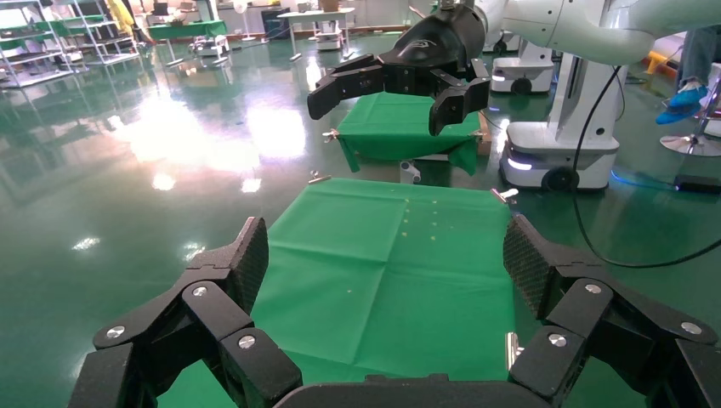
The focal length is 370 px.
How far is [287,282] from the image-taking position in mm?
785

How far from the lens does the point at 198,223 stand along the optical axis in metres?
2.205

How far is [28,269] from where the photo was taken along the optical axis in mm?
1872

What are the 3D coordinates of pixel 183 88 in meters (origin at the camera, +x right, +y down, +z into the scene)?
(-2.203, -1.482, 4.548)

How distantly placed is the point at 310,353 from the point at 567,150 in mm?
1950

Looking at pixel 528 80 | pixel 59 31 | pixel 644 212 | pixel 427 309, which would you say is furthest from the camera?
pixel 59 31

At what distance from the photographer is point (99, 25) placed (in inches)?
231.74

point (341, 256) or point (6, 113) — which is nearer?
point (341, 256)

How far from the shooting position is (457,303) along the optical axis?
732mm

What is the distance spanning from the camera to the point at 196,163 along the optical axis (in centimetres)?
285.5

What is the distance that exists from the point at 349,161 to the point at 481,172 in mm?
1210

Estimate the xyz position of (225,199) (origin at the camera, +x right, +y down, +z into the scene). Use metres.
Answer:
(-0.891, -0.061, 2.428)

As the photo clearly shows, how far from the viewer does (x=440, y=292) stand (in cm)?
75.9

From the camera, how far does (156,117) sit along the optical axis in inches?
146.94

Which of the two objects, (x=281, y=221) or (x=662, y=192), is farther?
(x=662, y=192)

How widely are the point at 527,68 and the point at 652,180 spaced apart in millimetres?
1934

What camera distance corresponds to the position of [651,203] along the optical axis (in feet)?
6.713

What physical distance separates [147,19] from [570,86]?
22.415 feet

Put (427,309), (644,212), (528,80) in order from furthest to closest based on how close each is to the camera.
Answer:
(528,80)
(644,212)
(427,309)

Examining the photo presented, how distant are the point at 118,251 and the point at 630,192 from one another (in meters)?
2.918

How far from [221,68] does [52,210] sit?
3.723 meters

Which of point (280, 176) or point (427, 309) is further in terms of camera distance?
point (280, 176)

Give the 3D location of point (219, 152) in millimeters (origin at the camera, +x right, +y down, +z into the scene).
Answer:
(-1159, -459, 3021)
